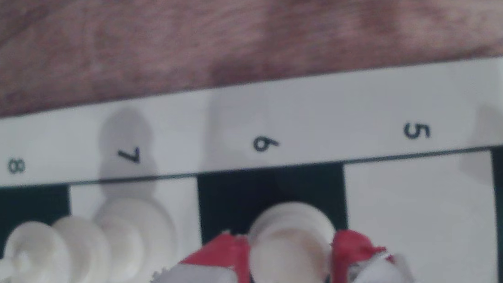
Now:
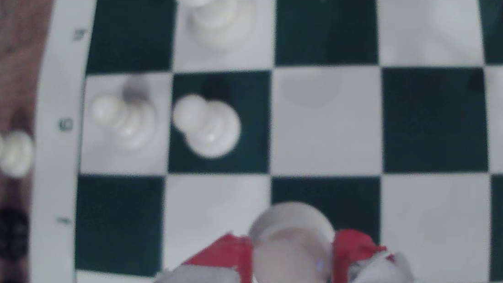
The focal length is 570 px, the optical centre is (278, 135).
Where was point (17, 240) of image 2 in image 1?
out of view
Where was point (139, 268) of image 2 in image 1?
out of view
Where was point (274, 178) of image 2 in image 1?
out of view
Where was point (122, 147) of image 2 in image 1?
out of view
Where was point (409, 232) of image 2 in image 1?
out of view
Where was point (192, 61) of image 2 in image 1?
out of view
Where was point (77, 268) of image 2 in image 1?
out of view
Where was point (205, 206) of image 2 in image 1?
out of view
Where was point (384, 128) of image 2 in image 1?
out of view
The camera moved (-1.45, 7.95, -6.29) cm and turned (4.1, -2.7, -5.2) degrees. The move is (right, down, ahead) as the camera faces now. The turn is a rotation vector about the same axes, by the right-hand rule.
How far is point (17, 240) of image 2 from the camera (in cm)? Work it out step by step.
Match in image 1: out of view, so can't triangulate
Depth by eye: about 20.0 cm
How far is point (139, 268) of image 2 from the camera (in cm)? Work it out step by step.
Match in image 1: out of view, so can't triangulate
Depth by eye: about 19.4 cm
